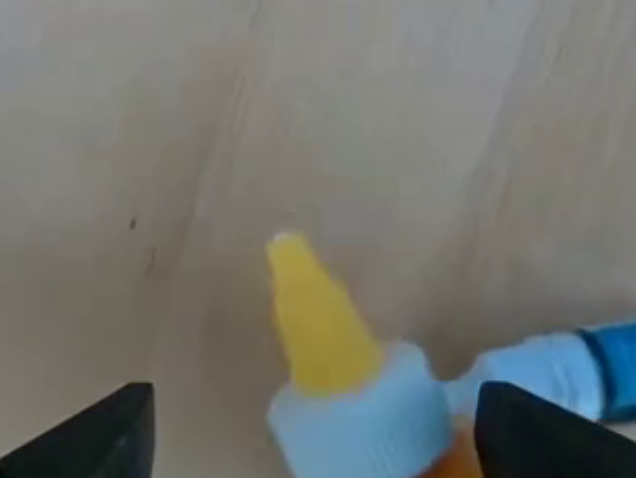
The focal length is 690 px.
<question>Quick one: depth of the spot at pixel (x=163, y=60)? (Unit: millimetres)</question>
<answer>roughly 128mm</answer>
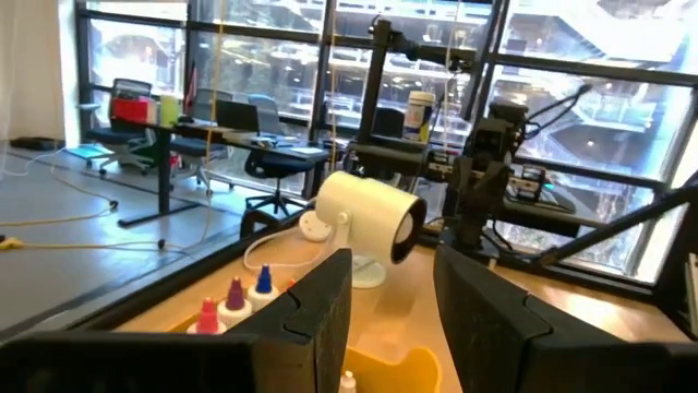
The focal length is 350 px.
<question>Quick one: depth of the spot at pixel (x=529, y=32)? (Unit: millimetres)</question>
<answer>roughly 3087mm</answer>
